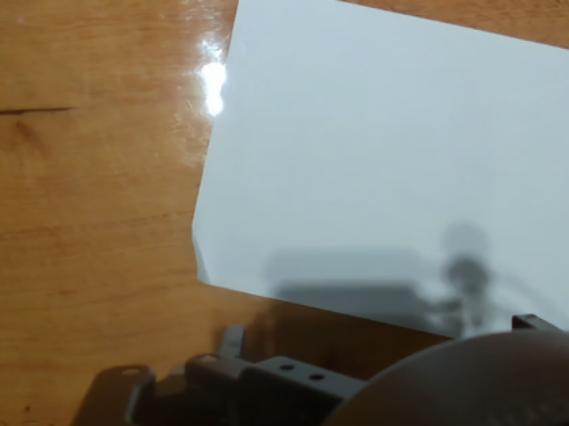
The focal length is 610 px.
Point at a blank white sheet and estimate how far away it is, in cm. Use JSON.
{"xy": [429, 145], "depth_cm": 42.5}
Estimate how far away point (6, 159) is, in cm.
42.6
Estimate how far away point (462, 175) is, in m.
0.425
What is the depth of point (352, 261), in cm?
42.8
